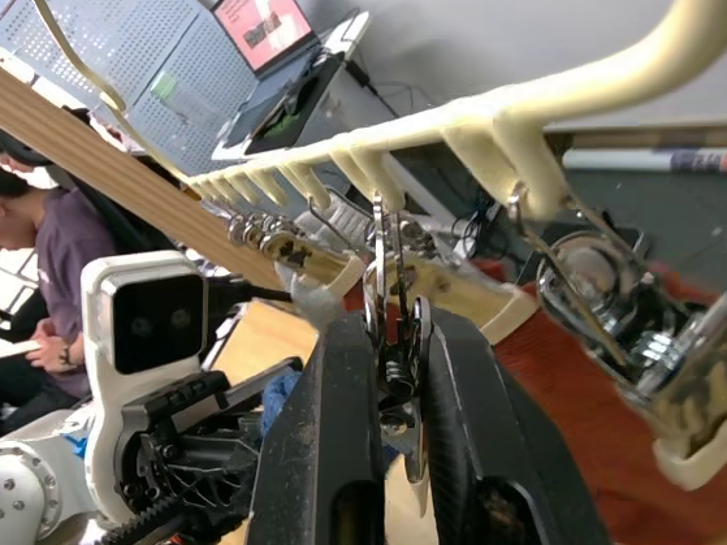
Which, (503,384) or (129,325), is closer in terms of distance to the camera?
(503,384)

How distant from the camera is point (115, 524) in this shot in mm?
215

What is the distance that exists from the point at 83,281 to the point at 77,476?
0.350ft

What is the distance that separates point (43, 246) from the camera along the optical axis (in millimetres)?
1100

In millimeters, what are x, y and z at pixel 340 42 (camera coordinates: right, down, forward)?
(-52, -508, 1109)

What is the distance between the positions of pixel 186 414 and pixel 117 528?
0.050 metres

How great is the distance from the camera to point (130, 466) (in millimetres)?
198

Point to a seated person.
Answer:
(9, 246)

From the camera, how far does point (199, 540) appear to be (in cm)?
19.6

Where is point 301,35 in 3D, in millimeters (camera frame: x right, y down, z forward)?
(-155, -589, 1246)

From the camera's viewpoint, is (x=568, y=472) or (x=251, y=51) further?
(x=251, y=51)

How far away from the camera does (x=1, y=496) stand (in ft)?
0.791

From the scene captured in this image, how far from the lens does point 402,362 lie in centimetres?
9.3

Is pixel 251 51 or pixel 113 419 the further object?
pixel 251 51

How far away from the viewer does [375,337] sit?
0.097 meters

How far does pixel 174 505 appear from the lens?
0.192 metres

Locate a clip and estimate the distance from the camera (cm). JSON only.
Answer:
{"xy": [396, 373], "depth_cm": 9.2}

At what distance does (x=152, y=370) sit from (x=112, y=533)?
0.206 feet

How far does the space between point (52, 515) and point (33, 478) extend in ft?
0.068
